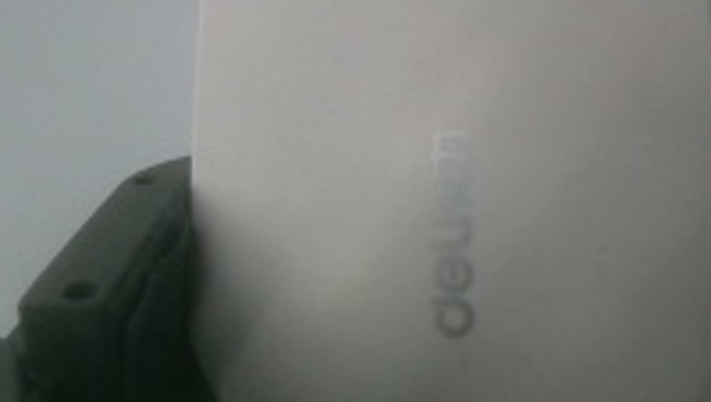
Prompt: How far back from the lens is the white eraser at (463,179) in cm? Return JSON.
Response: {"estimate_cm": 8.9}

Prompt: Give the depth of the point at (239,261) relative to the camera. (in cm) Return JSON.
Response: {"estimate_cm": 9.0}

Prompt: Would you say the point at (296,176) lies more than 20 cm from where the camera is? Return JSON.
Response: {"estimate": false}

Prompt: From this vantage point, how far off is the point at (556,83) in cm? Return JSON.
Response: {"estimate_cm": 8.9}

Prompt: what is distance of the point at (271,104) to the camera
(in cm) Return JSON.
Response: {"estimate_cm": 9.2}

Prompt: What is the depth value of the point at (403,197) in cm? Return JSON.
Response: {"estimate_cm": 8.9}

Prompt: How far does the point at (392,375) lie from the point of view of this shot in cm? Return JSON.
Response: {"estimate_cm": 8.7}

